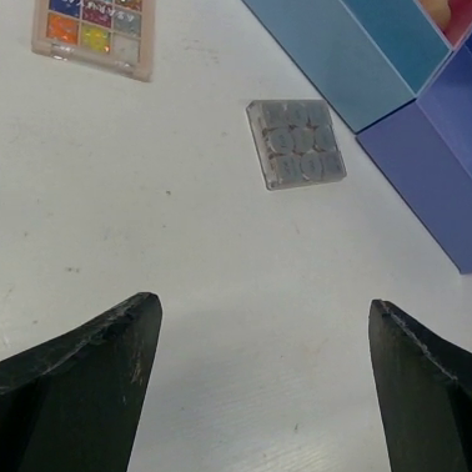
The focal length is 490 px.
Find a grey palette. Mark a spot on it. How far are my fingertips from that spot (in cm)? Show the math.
Where the fingertips would meet: pixel (260, 309), depth ≈ 14.9 cm
Grey palette: pixel (294, 130), depth ≈ 37.0 cm
Forward = object depth − fingertip depth = 37.0 − 14.9 = 22.1 cm
Right of the fingertips ≈ 1.6 cm
Down from the fingertips ≈ -11.0 cm
Straight-line distance = √(forward² + right² + down²) = √(22.1² + 1.6² + (-11.0)²) = 24.7 cm
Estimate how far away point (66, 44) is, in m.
0.296
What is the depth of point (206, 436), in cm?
29.9
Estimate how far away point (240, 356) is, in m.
0.321
